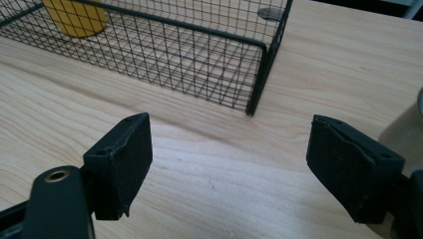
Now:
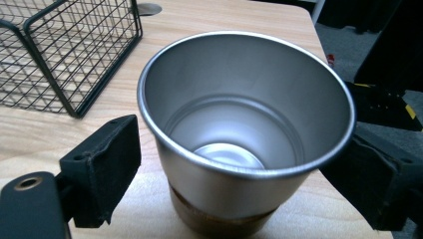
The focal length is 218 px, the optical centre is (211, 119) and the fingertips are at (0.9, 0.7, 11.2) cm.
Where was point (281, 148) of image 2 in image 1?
out of view
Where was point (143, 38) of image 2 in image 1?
[281, 45]
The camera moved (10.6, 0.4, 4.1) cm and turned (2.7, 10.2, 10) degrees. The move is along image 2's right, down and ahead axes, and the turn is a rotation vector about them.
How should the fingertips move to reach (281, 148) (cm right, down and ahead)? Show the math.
Match in image 1: out of view, so can't triangulate
Depth ≈ 12.3 cm
Right of the camera = (x - centre x) * depth / focal length = (281 - 211) * 12.3 / 218 = 3.9 cm
Down from the camera = (y - centre y) * depth / focal length = (148 - 119) * 12.3 / 218 = 1.6 cm
From the fingertips = (right, down, depth) - fingertips = (3.9, 1.6, 12.3) - (0.9, 0.7, 11.2) = (3.0, 0.9, 1.1) cm
If I closed now, would that point be between the fingertips? maybe
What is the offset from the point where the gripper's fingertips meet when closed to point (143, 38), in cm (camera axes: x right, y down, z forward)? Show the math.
Match in image 1: (281, 45)
Lens distortion: small
Corrected for the turn = (281, 45) rotated by (-2.7, -10.2, -10) degrees = (227, 51)
Parallax in x = 227 - 143 = 84 px
Pixels from centre = 227 - 211 = 16 px
Depth = (focal length * move right - pixels from centre * move ahead) / parallax = (218 * 10.6 - 16 * 4.1) / 84 = (2310.8 - 65.6) / 84 = 2245.2 / 84 = 26.7 cm
Right of the camera = (x - centre x) * depth / focal length = (143 - 211) * 26.7 / 218 = -8.3 cm
Down from the camera = (y - centre y) * depth / focal length = (38 - 119) * 26.7 / 218 = -9.9 cm
From the fingertips = (right, down, depth) - fingertips = (-8.3, -9.9, 26.7) - (0.9, 0.7, 11.2) = (-9.2, -10.6, 15.5) cm
If I closed now, would that point be between the fingertips? no
